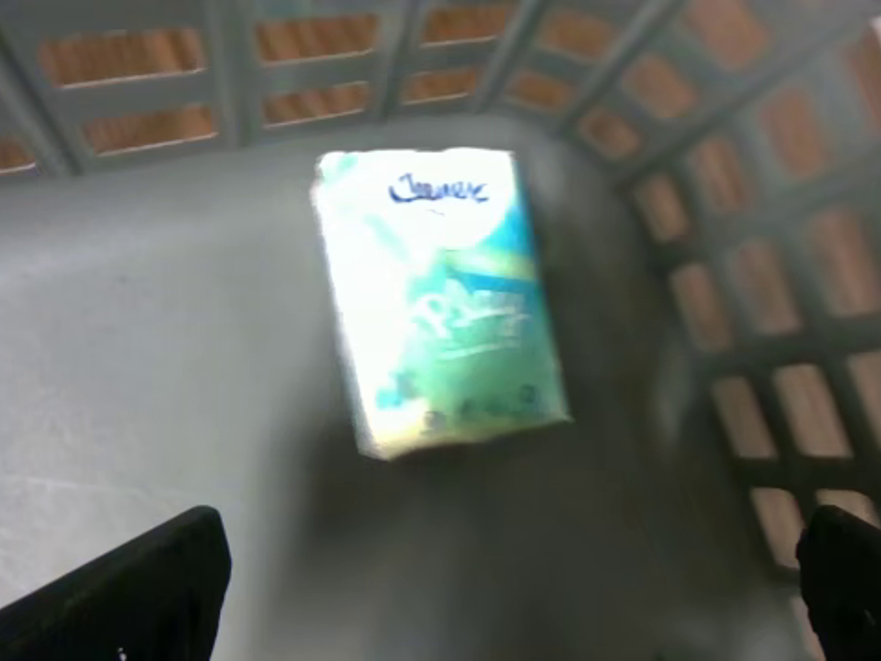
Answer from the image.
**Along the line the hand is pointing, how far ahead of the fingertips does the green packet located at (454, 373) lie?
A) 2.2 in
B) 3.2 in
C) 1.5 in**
A

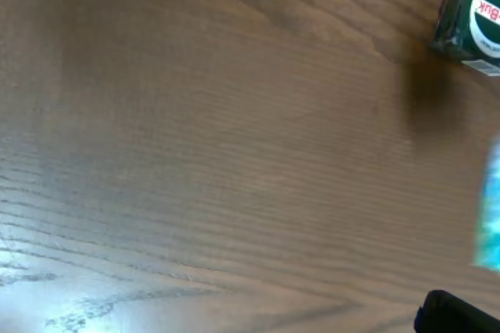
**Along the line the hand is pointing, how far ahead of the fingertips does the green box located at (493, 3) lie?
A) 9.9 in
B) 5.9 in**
A

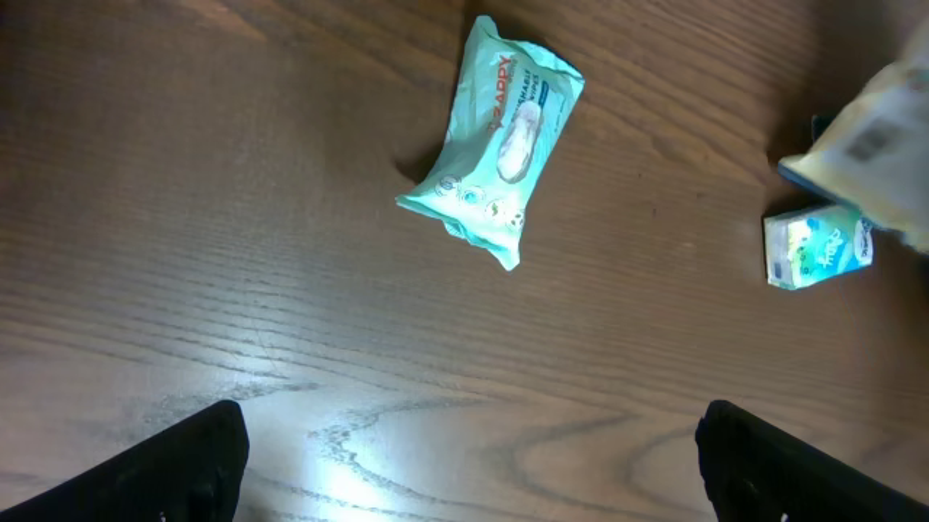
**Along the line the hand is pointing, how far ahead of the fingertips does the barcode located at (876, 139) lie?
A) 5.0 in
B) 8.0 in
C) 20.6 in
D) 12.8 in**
B

